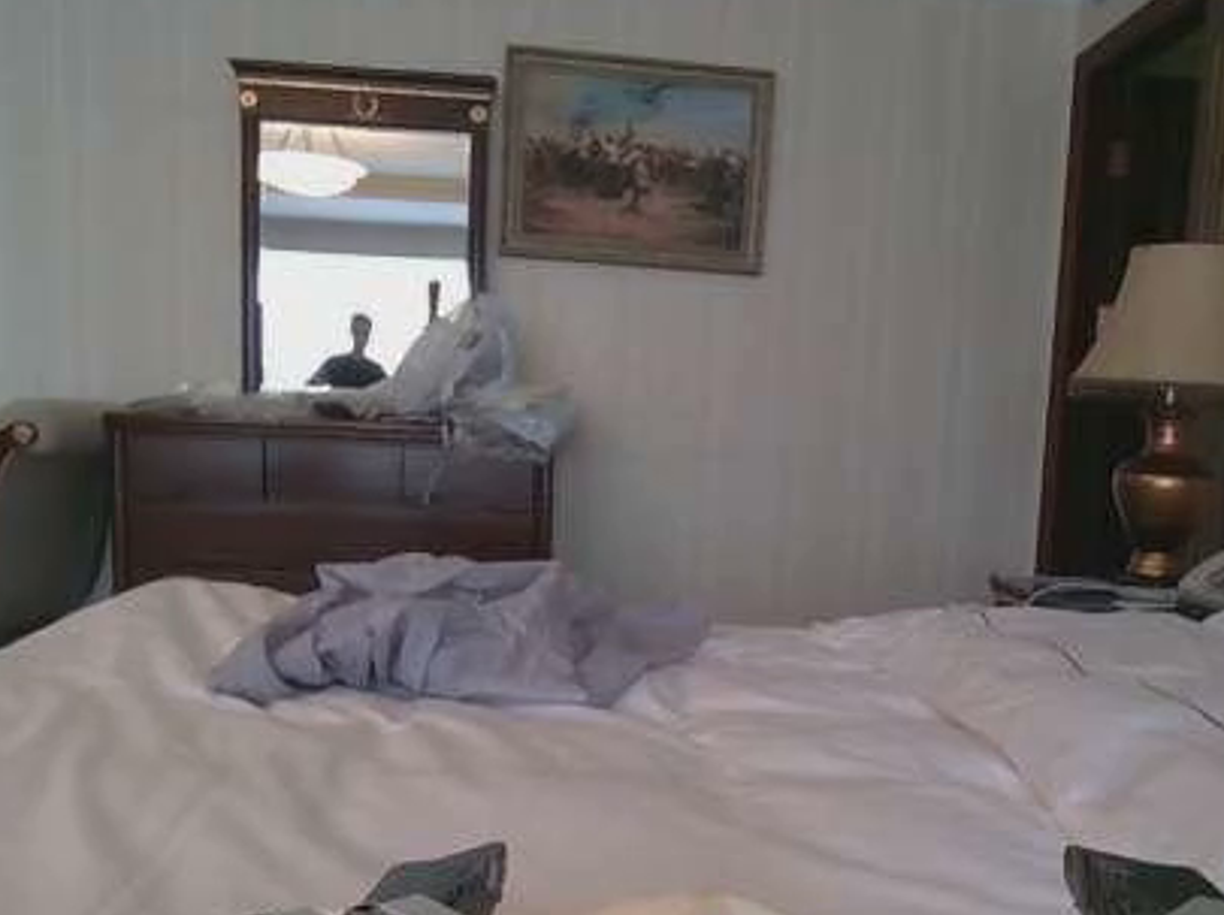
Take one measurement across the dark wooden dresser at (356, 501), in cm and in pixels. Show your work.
True size ≈ 111.6 cm
Opposite edges: (115, 497), (547, 505)
Apparent size = sqrt((547 - 115)^2 + (505 - 497)^2) = 432 px
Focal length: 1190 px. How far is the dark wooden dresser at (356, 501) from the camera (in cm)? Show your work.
Distance from the camera = focal length * true size / apparent size = 1190 * 111.6 / 432 = 307.4 cm
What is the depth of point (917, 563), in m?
3.841
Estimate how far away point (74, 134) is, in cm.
337.8
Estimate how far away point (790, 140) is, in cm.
361.7
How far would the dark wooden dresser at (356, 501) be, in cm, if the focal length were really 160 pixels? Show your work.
Distance from the camera = focal length * true size / apparent size = 160 * 111.6 / 432 = 41.3 cm
